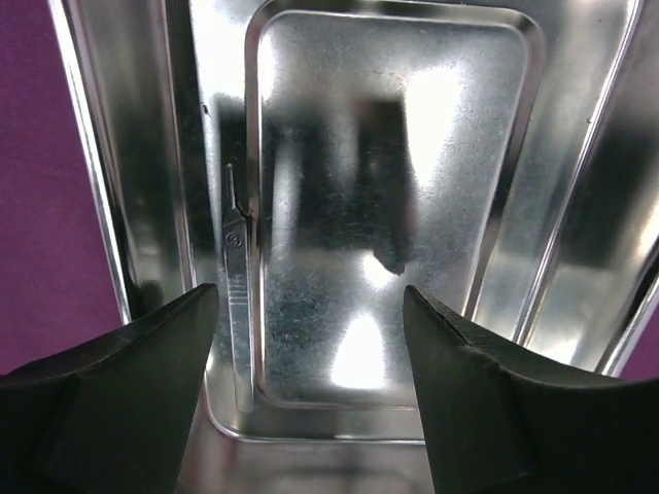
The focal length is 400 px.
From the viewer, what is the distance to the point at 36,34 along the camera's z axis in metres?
0.12

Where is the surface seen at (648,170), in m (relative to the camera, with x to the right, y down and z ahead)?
(0.118, -0.027, 0.145)

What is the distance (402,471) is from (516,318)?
100mm

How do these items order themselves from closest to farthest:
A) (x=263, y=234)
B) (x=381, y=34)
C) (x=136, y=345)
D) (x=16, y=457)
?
(x=16, y=457) → (x=136, y=345) → (x=381, y=34) → (x=263, y=234)

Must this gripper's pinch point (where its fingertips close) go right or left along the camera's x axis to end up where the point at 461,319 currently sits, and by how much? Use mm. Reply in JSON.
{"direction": "right", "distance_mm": 44}

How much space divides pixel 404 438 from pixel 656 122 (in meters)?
0.18

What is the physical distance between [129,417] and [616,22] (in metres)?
0.17

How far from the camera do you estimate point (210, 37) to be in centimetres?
12.3

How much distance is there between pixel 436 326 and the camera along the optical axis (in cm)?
10.7

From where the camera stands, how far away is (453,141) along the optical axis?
0.14 m

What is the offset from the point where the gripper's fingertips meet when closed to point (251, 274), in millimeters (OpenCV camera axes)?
(-24, -8, 13)

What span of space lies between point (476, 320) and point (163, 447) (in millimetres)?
132

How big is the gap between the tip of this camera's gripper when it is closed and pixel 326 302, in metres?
0.02

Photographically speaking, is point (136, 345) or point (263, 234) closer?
point (136, 345)

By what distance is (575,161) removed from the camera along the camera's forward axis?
0.470ft

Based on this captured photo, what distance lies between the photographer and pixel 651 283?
0.529ft

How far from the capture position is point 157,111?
0.13 m

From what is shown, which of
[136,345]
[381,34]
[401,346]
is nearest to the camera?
[136,345]

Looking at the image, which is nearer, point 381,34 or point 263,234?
point 381,34

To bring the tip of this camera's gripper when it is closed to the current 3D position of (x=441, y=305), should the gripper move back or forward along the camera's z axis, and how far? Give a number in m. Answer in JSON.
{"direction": "back", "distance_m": 0.026}

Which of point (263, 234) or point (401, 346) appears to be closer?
point (263, 234)

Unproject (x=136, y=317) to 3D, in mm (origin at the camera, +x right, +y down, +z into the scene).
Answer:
(-80, 31, 167)

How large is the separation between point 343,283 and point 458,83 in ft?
0.28

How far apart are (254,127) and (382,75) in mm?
45

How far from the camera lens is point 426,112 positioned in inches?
5.30

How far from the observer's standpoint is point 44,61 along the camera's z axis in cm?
12.5

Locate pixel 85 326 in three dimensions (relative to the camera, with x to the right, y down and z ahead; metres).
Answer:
(-0.104, 0.036, 0.172)
